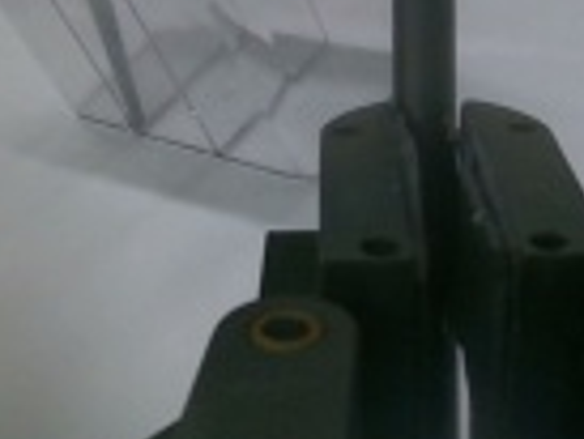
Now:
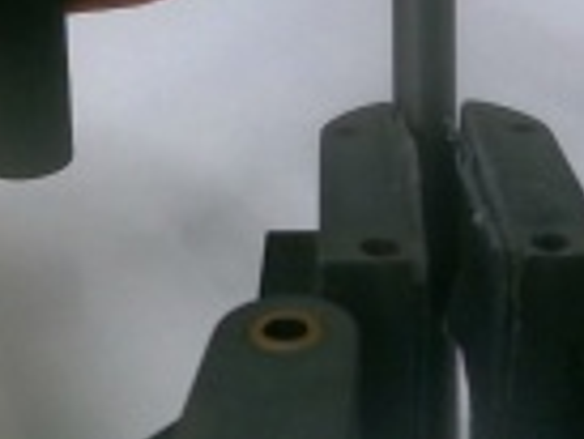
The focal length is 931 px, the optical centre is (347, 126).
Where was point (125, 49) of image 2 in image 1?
out of view
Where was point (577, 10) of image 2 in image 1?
out of view
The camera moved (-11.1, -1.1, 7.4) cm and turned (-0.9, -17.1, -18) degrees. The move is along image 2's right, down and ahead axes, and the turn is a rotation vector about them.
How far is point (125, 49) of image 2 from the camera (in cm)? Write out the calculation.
Match in image 1: out of view, so can't triangulate
Estimated depth ≈ 42.4 cm
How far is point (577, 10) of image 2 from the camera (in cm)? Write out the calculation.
Match in image 1: out of view, so can't triangulate
Estimated depth ≈ 34.7 cm
